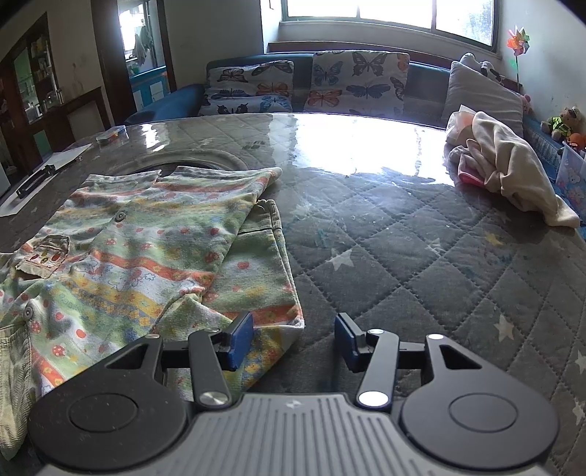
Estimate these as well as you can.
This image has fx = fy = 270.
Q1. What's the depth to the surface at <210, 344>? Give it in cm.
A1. About 8.5 cm

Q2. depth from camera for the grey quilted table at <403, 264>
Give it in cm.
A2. About 20.7 cm

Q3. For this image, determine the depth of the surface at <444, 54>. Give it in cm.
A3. About 167.1 cm

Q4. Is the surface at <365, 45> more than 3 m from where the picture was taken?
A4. No

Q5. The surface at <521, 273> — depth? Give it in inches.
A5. About 7.4 in

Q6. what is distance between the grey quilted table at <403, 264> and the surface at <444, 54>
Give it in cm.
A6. About 265.0 cm

